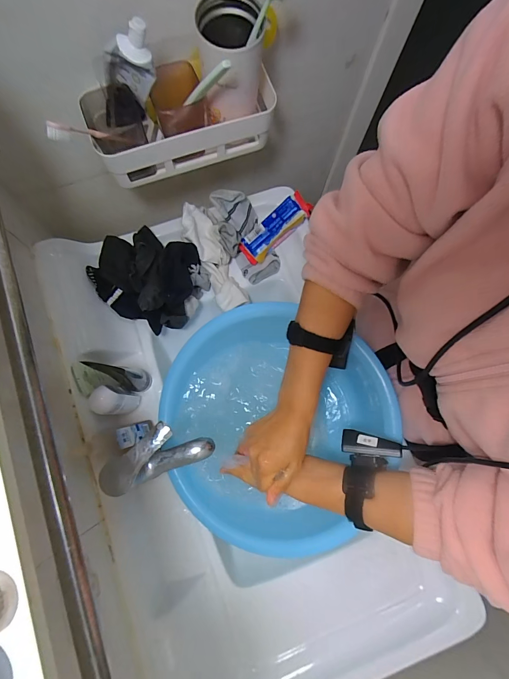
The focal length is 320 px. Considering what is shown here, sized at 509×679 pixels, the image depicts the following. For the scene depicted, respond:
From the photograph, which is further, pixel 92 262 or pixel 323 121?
pixel 323 121

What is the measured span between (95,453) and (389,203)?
0.46 m

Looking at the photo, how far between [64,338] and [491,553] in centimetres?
58.5

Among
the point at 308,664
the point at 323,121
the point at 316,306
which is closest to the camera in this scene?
the point at 316,306

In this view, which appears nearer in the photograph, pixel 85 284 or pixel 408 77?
pixel 85 284

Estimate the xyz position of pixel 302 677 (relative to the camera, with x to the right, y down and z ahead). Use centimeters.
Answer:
(6.9, 49.6, 44.5)

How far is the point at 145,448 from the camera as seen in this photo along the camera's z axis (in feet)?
1.24

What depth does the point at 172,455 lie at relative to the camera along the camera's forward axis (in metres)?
0.42

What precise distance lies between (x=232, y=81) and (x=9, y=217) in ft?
1.47

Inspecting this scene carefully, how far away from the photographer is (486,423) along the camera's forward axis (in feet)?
0.82

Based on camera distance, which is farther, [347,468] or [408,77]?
[408,77]

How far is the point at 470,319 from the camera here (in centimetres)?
24.6

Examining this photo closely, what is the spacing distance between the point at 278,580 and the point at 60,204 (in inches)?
29.78

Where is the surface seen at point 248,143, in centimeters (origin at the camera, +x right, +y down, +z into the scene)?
(-1.0, -29.4, 49.4)

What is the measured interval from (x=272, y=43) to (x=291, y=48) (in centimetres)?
3.8

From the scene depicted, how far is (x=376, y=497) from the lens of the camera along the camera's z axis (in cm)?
34.6

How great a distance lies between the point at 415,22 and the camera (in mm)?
570

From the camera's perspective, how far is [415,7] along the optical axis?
0.54 metres

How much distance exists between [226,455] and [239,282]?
32.0 centimetres

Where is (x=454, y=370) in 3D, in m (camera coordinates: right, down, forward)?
(0.169, 0.027, 0.275)

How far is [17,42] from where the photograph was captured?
0.39 meters

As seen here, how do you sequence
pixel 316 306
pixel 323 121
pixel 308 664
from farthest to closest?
pixel 323 121 > pixel 308 664 > pixel 316 306

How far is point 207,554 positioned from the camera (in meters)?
0.50
